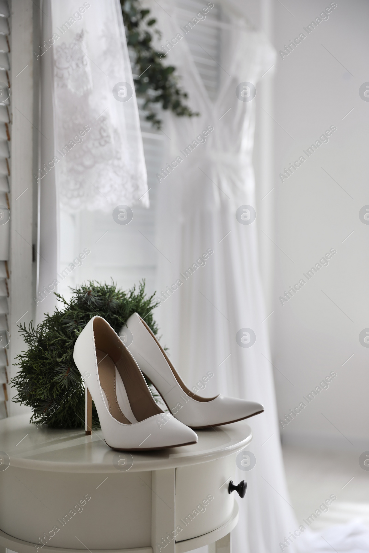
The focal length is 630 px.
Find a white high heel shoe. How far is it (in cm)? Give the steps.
Location: (176, 386)
Endpoints: (122, 330), (228, 422)
Size in the image = √((228 − 122)² + (422 − 330)²) = 140 px
True size ≈ 20.4 cm
Distance from the camera = focal length × true size ÷ size in the image = 630 × 20.4 ÷ 140 = 91.8 cm
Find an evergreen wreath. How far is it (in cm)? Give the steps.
Location: (56, 351)
Endpoints: (30, 421), (144, 280)
Size in the image = √((144 − 30)² + (421 − 280)²) = 181 px
True size ≈ 26.0 cm
Distance from the camera = focal length × true size ÷ size in the image = 630 × 26.0 ÷ 181 = 90.5 cm
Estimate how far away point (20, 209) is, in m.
1.068
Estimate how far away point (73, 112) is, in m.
1.038
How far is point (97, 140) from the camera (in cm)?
104.0
